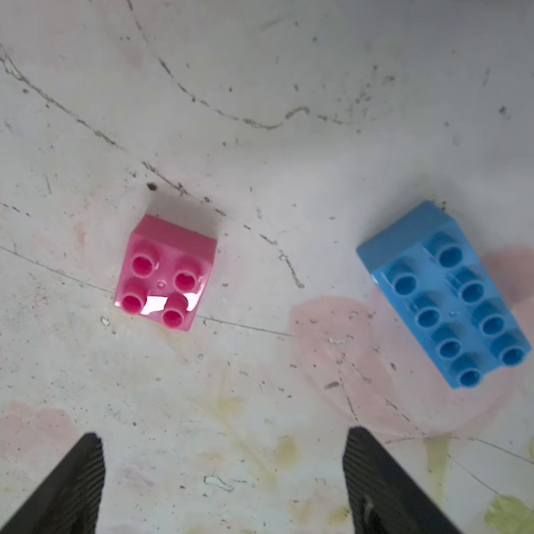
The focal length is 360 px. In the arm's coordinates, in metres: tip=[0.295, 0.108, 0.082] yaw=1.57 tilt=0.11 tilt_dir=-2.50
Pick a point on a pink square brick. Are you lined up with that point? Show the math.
Pink square brick: at (164, 273)
Where the gripper would land: (233, 307)
Offset right in the picture: about -0.025 m
Offset up in the picture: about 0.024 m
Picture right, in the arm's axes = (cos(yaw), sin(yaw)) = (cos(1.57), sin(1.57)) = (0.001, 1.000)
Picture up, in the arm's axes = (-sin(yaw), cos(yaw)) = (-1.000, 0.001)
Move = offset right * picture right + offset up * picture up = -0.025 * (0.001, 1.000) + 0.024 * (-1.000, 0.001) = (-0.024, -0.025) m
Target = tip + move = (0.295, 0.108) + (-0.024, -0.025) = (0.271, 0.083) m
Distance to move = sqrt((-0.024)^2 + (-0.025)^2) = 0.035 m
Lined up (within 0.02 m)? 0.035 >= 0.02, so no
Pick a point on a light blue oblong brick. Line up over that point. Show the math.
Light blue oblong brick: at (445, 294)
Where the gripper would land: (233, 307)
Offset right in the picture: about 0.077 m
Offset up in the picture: about 0.020 m
Picture right, in the arm's axes = (cos(yaw), sin(yaw)) = (cos(1.57), sin(1.57)) = (0.001, 1.000)
Picture up, in the arm's axes = (-sin(yaw), cos(yaw)) = (-1.000, 0.001)
Move = offset right * picture right + offset up * picture up = 0.077 * (0.001, 1.000) + 0.020 * (-1.000, 0.001) = (-0.020, 0.077) m
Target = tip + move = (0.295, 0.108) + (-0.020, 0.077) = (0.275, 0.185) m
Distance to move = sqrt((-0.020)^2 + 0.077^2) = 0.080 m
Lined up before the move (within 0.02 m)? 0.080 >= 0.02, so no
